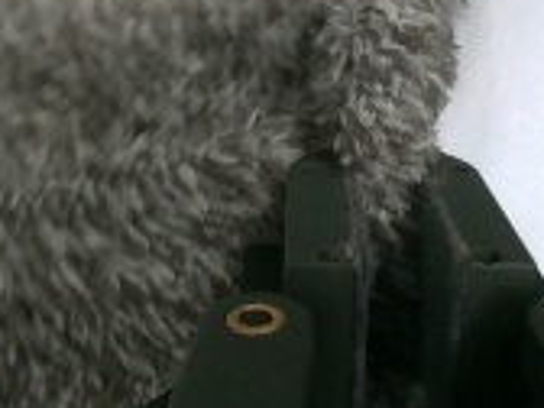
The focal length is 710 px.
(1) the fuzzy grey sock at (66, 208) or pixel (445, 348) nearer to camera
Solution: Pixel (445, 348).
(2) distance camera pixel (250, 163)
Give it in cm. A rough figure will do.
Solution: 11 centimetres.
(3) Along the viewing direction, how far away is pixel (493, 186)? Give it in cm. A rough figure will do.
Solution: 19 centimetres.
(4) Tell me the distance from the viewpoint to pixel (195, 137). Give it in cm. A rough figure will do.
Solution: 12 centimetres.
(5) Camera-to-pixel (192, 374) range? Give it in cm. A rough figure will do.
Solution: 6 centimetres.
